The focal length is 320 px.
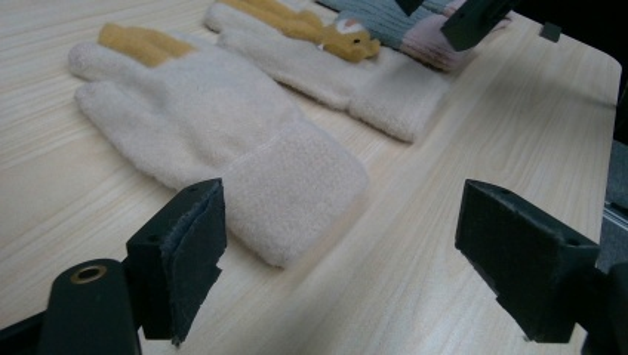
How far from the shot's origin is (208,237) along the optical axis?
0.270 ft

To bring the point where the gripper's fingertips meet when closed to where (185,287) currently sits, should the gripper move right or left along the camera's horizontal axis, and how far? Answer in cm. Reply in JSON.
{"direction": "left", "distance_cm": 3.8}

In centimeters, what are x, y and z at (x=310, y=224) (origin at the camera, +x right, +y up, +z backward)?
(-0.2, -2.1, -14.5)

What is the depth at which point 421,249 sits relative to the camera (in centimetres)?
16.8

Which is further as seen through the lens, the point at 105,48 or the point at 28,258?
the point at 105,48

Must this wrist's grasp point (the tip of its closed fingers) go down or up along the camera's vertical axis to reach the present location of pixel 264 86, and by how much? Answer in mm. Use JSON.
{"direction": "up", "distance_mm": 61}

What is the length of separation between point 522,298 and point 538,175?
18.4cm

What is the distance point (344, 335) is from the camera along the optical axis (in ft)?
0.445

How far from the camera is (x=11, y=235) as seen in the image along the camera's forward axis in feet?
0.444

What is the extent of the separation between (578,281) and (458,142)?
175 millimetres

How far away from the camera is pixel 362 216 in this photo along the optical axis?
0.174 meters

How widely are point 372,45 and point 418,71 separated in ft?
0.151

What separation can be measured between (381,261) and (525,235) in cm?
9.2

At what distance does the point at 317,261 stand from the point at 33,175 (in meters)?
0.143

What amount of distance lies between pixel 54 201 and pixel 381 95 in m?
0.198

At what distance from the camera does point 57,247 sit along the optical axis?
136 millimetres

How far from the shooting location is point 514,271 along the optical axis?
0.076 metres

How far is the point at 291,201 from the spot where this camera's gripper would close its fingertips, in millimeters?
41

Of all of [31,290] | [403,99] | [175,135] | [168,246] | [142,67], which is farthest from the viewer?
[403,99]

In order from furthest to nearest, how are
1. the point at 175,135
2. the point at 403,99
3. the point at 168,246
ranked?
the point at 403,99 > the point at 175,135 > the point at 168,246

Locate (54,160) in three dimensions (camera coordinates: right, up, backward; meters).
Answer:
(-0.131, 0.009, -0.161)

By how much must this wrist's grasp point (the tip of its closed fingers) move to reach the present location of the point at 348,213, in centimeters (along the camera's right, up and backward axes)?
(0.9, -1.2, -6.0)

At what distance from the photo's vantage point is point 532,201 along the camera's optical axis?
0.670 ft

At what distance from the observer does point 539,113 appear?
0.884 feet

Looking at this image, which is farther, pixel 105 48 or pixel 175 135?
pixel 105 48

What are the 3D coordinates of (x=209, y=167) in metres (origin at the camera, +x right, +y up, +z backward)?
(-0.050, 0.005, -0.153)
